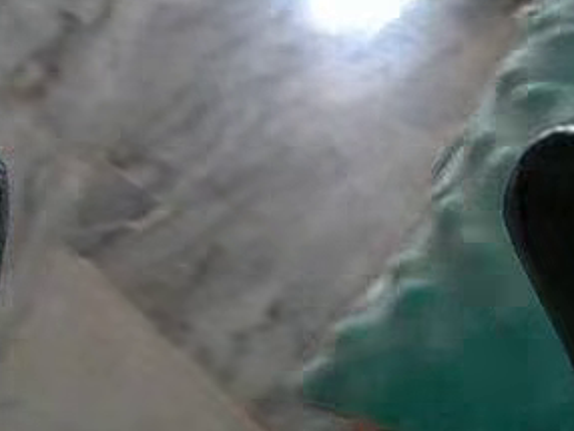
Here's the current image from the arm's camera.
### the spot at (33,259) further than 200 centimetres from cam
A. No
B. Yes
A.

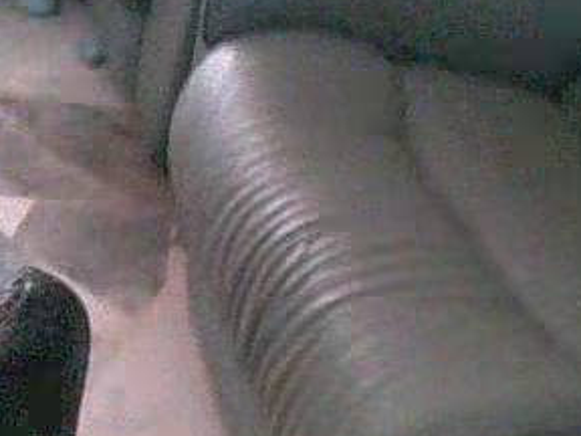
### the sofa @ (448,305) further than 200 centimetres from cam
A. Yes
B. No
B.

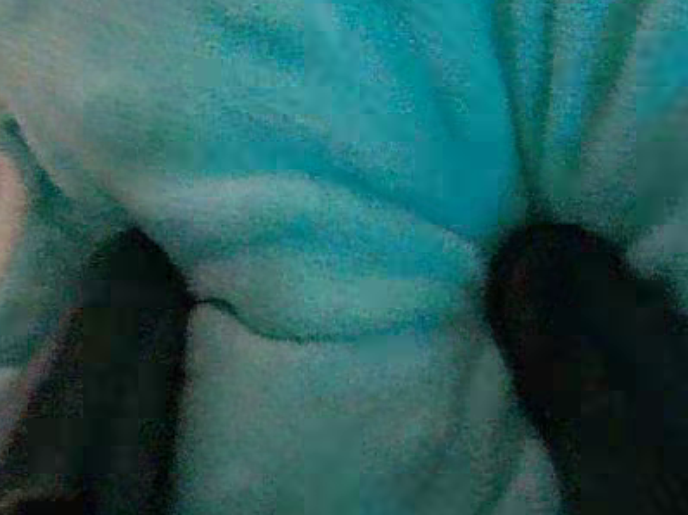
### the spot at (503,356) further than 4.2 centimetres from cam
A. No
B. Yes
B.

